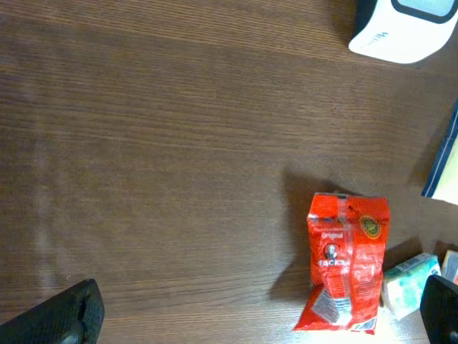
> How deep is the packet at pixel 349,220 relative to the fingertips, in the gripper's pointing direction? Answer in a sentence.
The forward distance from the fingertips along the approach axis to the packet at pixel 349,220 is 0.222 metres.
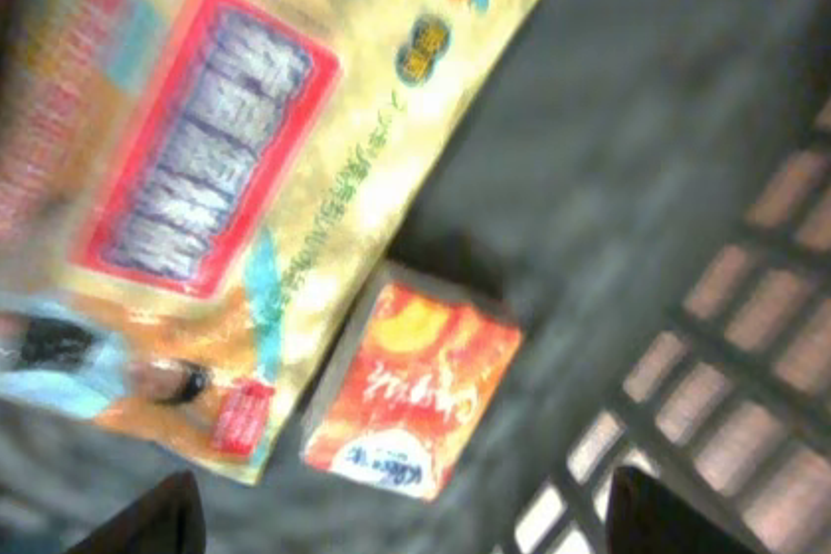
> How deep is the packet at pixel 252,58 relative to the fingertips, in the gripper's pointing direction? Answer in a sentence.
The forward distance from the fingertips along the approach axis to the packet at pixel 252,58 is 0.117 metres.
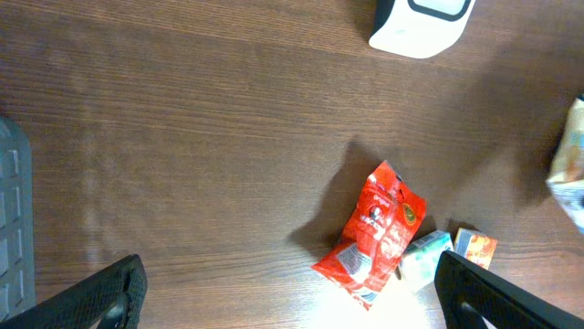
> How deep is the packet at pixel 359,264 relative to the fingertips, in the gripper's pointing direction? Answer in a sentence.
The forward distance from the fingertips along the approach axis to the packet at pixel 359,264 is 0.184 metres.
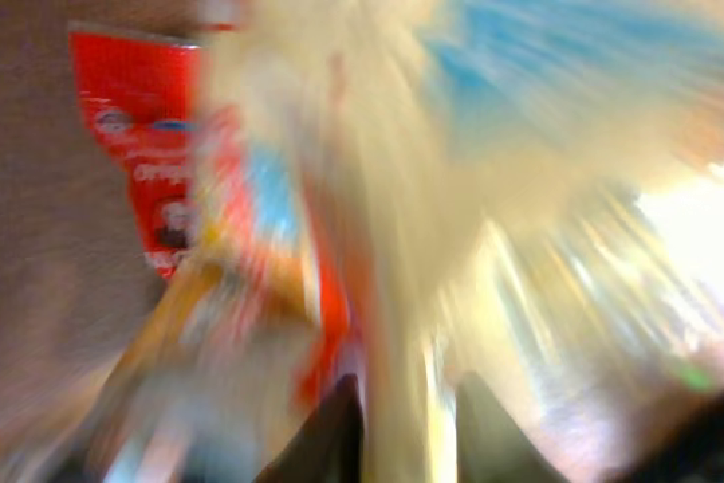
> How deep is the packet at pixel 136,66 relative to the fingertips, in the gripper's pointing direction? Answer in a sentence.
The forward distance from the fingertips along the approach axis to the packet at pixel 136,66 is 0.105 metres.
